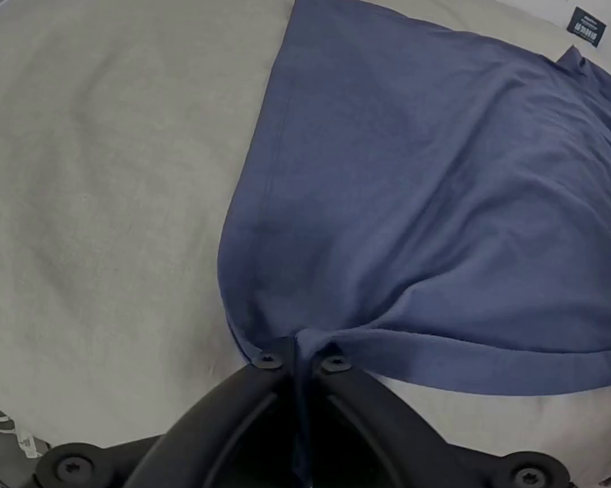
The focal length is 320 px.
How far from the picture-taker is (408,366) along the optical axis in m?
0.137

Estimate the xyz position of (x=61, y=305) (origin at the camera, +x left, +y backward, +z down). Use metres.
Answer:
(0.124, -0.134, 0.036)

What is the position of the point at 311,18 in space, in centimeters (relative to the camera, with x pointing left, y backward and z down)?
(-0.6, -29.7, -24.8)

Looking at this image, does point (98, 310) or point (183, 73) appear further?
point (183, 73)

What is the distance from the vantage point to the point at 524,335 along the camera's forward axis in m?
0.155

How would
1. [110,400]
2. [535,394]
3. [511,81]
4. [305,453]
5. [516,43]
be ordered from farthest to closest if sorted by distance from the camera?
[516,43], [511,81], [535,394], [110,400], [305,453]

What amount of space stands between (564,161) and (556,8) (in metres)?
1.101

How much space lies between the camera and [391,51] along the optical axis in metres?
0.283

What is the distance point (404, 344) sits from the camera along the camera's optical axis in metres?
0.136

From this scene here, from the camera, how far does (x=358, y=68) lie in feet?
0.847

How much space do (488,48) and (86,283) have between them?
1.622 feet

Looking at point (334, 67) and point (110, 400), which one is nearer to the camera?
point (110, 400)

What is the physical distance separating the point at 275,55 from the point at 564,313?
0.314 metres

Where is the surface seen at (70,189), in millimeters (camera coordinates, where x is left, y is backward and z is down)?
(148, -166, -29)

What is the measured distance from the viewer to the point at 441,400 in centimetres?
14.3

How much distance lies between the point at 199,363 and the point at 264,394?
0.069 meters

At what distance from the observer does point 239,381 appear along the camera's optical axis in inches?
3.28

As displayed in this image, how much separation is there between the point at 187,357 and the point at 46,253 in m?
0.103

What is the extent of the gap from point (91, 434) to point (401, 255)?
0.582 feet

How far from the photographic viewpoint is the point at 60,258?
0.477ft

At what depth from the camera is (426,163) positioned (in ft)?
0.674

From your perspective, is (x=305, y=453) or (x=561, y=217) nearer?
(x=305, y=453)

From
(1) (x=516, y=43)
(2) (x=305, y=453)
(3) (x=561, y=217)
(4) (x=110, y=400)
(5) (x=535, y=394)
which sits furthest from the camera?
(1) (x=516, y=43)
